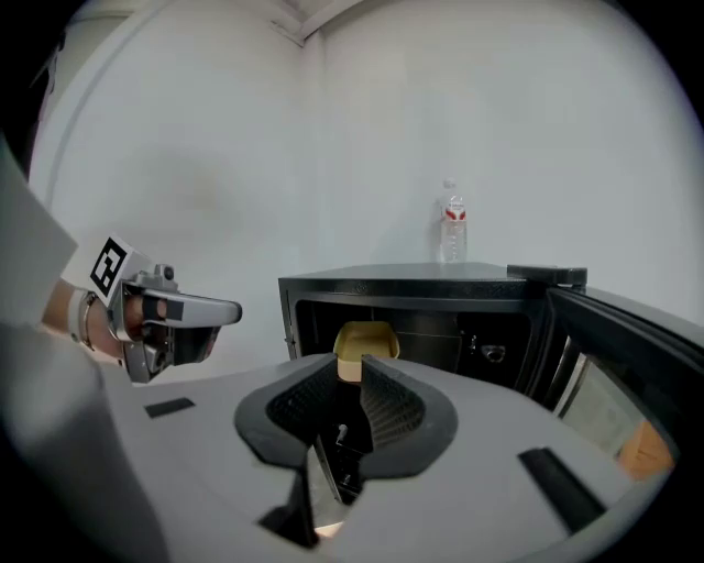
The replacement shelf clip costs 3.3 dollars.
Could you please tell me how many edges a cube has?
Twelve edges
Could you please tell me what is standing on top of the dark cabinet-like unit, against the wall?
It is a clear plastic bottle with a red and white label.
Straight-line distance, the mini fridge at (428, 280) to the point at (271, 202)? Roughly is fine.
around 67 centimeters
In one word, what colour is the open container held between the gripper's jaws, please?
Yellow
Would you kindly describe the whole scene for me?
A wrist-mounted or hand-held gripper with dark jaws faces a black, box-like appliance with its door open on the right. An item sits between the jaws, in front of the opening, and another stands on top of the appliance. On the left, a hand holds a metallic device with a black-and-white square marker, and pale walls fill the background.
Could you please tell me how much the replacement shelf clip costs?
The replacement shelf clip costs 3.3 dollars.
